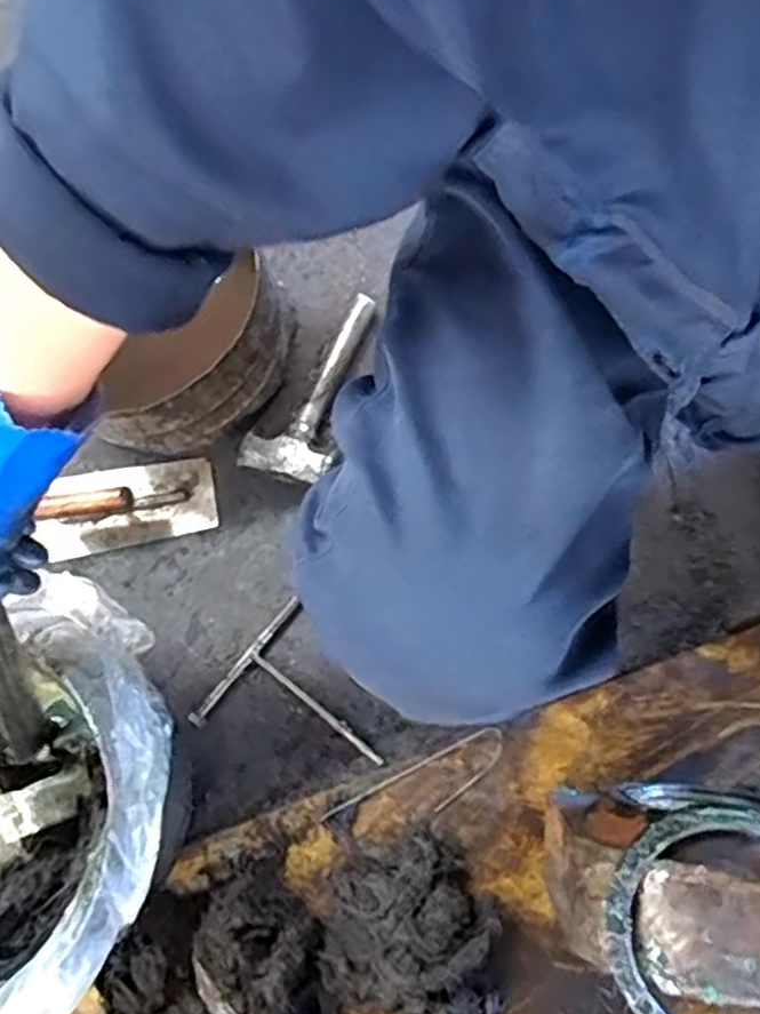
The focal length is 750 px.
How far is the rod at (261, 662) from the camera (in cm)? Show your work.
Edges: (293, 596), (384, 766)
True size across the line of sight ≈ 19.4 cm
Size in pixels = sqrt((384 - 293)^2 + (766 - 596)^2) = 193 px
Distance = focal length * true size / size in pixels = 750 * 19.4 / 193 = 75.4 cm
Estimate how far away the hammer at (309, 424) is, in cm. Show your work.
Edges: (374, 300), (243, 467)
True size across the line of sight ≈ 22.9 cm
Size in pixels = sqrt((374 - 243)^2 + (467 - 300)^2) = 212 px
Distance = focal length * true size / size in pixels = 750 * 22.9 / 212 = 81.0 cm
